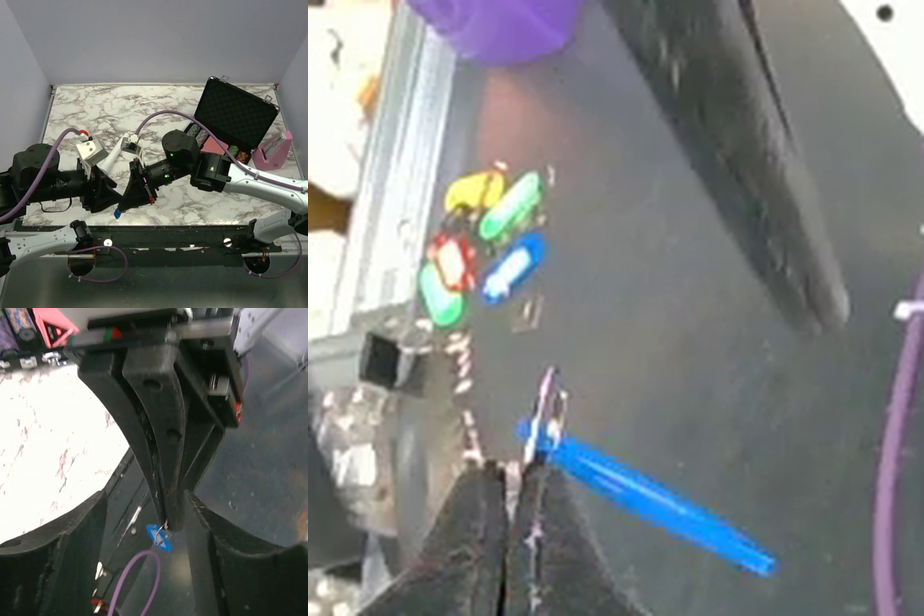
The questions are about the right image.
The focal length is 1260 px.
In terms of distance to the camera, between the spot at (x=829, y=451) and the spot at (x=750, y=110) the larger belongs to the spot at (x=829, y=451).
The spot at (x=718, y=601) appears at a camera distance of 54 cm.
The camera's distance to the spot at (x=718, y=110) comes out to 9 cm.
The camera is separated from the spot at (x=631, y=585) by 58 cm.
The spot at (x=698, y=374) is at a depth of 60 cm.
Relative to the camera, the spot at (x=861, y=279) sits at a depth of 55 cm.
